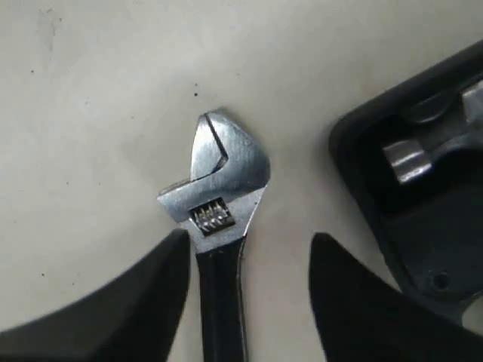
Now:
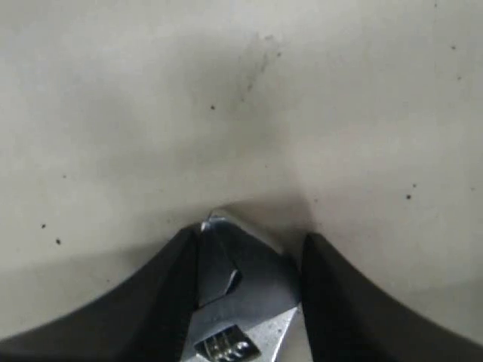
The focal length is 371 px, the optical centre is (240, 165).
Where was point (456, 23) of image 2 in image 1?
out of view
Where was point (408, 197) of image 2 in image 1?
[194, 92]
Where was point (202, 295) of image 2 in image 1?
moved
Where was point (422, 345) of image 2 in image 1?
on the gripper
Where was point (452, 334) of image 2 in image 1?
on the gripper
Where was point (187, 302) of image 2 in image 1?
on the gripper
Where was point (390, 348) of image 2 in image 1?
on the gripper
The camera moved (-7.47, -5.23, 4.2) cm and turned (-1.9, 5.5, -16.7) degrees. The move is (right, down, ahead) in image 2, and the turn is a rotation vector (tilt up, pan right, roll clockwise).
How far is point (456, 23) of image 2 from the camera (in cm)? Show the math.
In image 1: out of view, so can't triangulate
Depth ≈ 10.1 cm
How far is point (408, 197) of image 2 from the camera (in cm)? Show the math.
In image 1: (194, 92)
Lens distortion: small
Corrected for the turn = (194, 92) rotated by (1.9, -5.5, 16.7) degrees = (183, 63)
Disparity in x = 183 - 408 = -225 px
Pixels from centre = 183 - 240 = -57 px
Depth = (focal length × move right - pixels from centre × move ahead) / disparity = (371 × (-7.47) - (-57) × 4.2) / (-225) = (-2771.37 - (-239.4)) / (-225) = -2531.97 / (-225) = 11.3 cm
